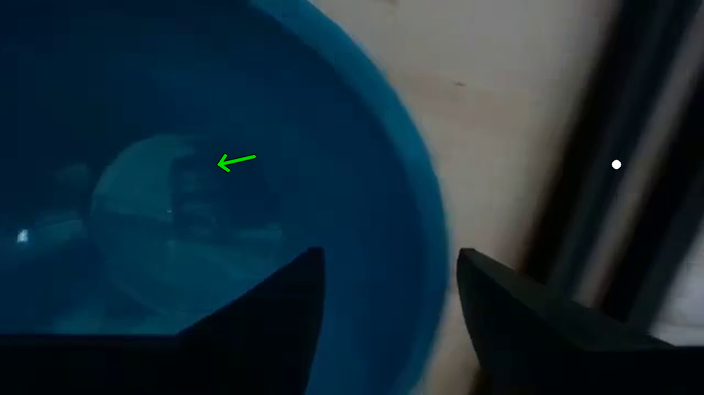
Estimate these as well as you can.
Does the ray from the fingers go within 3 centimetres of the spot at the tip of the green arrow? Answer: No.
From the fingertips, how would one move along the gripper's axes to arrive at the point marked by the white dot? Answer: 12.1 centimetres to the right; 1.0 centimetres up; 7.7 centimetres forward.
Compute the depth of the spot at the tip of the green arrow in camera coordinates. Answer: About 14.4 centimetres.
